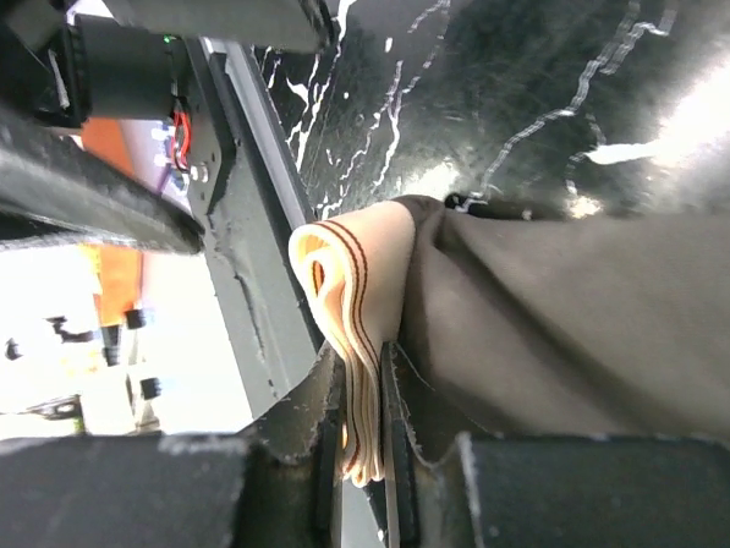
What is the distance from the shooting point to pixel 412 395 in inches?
3.74

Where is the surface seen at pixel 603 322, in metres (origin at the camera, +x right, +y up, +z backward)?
(0.050, -0.010, -0.099)

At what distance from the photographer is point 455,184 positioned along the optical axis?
142 mm

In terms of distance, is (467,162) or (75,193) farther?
(467,162)

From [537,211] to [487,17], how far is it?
0.172ft

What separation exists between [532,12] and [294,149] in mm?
135

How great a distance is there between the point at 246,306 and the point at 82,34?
0.186 meters

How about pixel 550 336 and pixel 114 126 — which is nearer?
pixel 550 336

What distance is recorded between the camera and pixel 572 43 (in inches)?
4.17

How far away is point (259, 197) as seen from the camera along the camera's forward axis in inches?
10.50

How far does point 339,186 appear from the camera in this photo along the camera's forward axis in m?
0.197

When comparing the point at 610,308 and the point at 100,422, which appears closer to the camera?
the point at 610,308

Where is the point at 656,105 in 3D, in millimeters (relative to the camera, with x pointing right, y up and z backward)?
(58, 33, -94)

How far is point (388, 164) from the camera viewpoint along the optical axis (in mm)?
168

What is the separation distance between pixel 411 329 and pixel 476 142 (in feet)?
0.180

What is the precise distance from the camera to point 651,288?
0.093 m

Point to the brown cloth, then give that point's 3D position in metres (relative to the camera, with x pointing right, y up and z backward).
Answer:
[575,334], at (0.046, -0.013, -0.103)

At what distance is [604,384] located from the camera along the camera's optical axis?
99 millimetres

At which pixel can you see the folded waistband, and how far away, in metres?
(357, 291), 0.117 metres
